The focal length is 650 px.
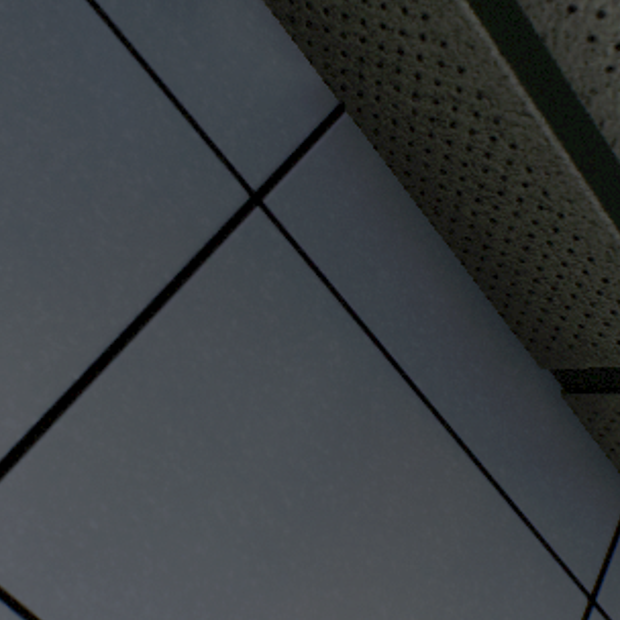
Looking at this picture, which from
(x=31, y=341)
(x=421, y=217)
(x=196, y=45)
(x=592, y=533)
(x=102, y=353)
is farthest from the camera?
(x=592, y=533)

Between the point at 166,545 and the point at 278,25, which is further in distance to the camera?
the point at 278,25

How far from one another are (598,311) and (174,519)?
613mm

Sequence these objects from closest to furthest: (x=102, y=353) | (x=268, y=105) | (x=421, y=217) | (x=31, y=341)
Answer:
(x=31, y=341) < (x=102, y=353) < (x=268, y=105) < (x=421, y=217)

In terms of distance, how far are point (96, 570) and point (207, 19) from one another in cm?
63

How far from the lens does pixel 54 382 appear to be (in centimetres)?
63

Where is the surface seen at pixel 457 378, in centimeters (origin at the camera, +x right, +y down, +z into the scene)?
(21, 9, 96)

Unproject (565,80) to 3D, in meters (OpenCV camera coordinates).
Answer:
(0.27, -0.25, 0.71)

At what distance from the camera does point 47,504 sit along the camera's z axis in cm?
61

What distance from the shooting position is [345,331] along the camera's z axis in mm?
849

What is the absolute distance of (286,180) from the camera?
821mm

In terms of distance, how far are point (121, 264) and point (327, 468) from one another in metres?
0.35

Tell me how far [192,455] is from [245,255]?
0.24 metres

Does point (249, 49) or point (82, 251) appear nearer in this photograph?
point (82, 251)

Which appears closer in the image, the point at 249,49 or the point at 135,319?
the point at 135,319

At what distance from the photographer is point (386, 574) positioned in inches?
33.2

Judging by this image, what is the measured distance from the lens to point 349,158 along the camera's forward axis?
886 mm

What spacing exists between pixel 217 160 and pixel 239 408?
0.96 feet

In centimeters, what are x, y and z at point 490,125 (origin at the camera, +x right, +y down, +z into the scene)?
(21, -22, 79)

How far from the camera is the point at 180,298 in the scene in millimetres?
717

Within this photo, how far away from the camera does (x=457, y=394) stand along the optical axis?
37.6 inches

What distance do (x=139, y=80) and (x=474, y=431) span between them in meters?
0.65

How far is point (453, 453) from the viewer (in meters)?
0.94
